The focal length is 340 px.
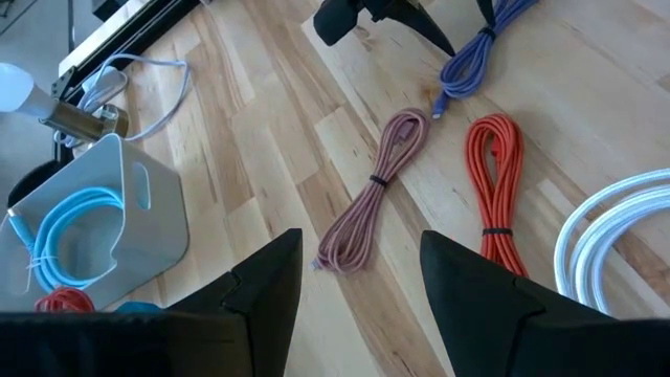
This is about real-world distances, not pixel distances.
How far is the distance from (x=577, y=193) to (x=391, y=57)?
0.675ft

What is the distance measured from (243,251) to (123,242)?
104 mm

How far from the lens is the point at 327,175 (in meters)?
0.323

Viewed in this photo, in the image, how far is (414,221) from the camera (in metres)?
0.273

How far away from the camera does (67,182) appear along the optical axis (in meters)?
0.380

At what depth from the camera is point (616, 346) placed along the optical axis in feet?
0.136

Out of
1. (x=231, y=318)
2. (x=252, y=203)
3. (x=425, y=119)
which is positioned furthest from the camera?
(x=252, y=203)

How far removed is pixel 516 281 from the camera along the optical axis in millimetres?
71

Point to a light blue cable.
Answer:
(66, 222)

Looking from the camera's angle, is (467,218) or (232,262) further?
(232,262)

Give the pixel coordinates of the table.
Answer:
[251,167]

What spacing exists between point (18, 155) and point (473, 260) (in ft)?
2.708

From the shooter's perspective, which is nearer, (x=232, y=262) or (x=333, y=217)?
(x=333, y=217)

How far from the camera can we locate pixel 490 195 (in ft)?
0.808

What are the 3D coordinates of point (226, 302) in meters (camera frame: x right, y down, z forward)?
(-0.020, 0.020, 0.062)

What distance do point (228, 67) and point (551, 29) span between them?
14.31 inches

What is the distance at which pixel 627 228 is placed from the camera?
0.213m

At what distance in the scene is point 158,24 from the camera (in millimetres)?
539

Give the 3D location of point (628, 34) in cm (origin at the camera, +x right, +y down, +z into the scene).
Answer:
(21.9, -11.8, 25.2)
